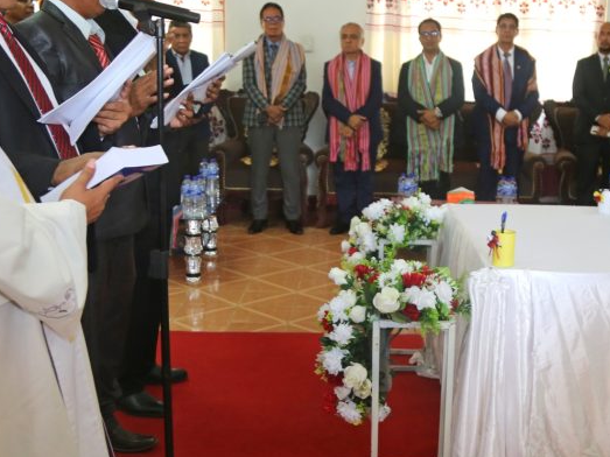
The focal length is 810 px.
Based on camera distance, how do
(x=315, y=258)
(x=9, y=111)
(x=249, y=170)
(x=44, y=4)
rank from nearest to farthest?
(x=9, y=111) < (x=44, y=4) < (x=315, y=258) < (x=249, y=170)

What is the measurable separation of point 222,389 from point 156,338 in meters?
0.37

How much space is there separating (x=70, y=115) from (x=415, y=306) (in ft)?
3.68

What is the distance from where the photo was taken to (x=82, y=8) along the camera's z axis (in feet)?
8.88

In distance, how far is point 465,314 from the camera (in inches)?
102

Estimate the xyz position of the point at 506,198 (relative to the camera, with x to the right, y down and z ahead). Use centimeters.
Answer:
(164, -24, 646)

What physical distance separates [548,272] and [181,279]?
329 centimetres

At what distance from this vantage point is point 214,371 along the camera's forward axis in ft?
12.6

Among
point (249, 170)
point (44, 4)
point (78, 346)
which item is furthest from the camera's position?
point (249, 170)

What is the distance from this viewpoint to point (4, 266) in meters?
1.47

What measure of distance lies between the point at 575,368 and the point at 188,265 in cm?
332

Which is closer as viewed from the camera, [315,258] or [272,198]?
[315,258]

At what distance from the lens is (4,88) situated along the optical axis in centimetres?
219

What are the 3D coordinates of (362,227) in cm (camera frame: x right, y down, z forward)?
(24, 0, 343)

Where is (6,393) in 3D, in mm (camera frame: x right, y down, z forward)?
(-558, 314, 1614)

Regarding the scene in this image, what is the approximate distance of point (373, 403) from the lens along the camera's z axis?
2.63 metres

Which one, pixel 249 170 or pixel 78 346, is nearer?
pixel 78 346

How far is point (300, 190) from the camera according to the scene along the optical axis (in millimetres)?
6925

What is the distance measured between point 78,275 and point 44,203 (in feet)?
0.58

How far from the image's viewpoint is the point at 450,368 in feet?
8.51

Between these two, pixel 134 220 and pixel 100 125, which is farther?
pixel 134 220

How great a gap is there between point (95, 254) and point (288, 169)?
4467 mm

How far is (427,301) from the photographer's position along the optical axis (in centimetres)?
248
